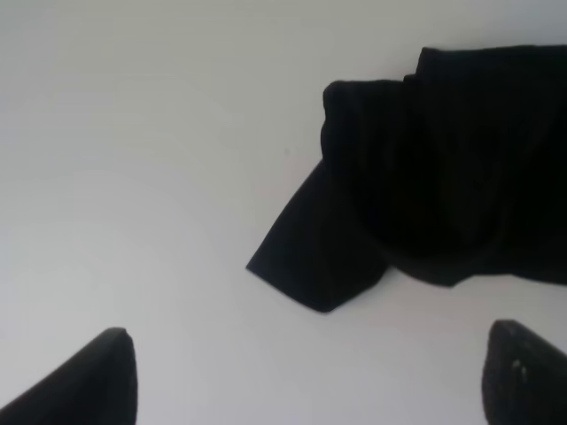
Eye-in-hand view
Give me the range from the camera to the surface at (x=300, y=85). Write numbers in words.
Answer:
four hundred millimetres
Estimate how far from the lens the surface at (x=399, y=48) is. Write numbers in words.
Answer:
four hundred millimetres
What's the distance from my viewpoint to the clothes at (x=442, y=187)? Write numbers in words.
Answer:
three hundred seventy millimetres
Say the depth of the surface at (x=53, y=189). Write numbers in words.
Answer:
four hundred three millimetres
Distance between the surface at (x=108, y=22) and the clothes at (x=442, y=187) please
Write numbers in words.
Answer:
two hundred seventy-four millimetres
